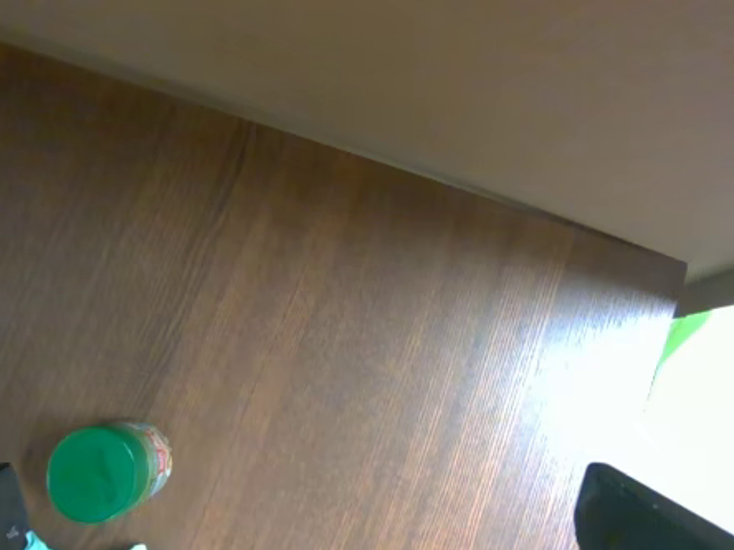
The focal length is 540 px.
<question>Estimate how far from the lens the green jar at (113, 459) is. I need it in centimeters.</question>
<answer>approximately 37.3 cm</answer>
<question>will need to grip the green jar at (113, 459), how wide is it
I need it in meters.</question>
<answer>approximately 0.063 m</answer>
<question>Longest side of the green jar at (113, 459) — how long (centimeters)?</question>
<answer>approximately 9.3 cm</answer>
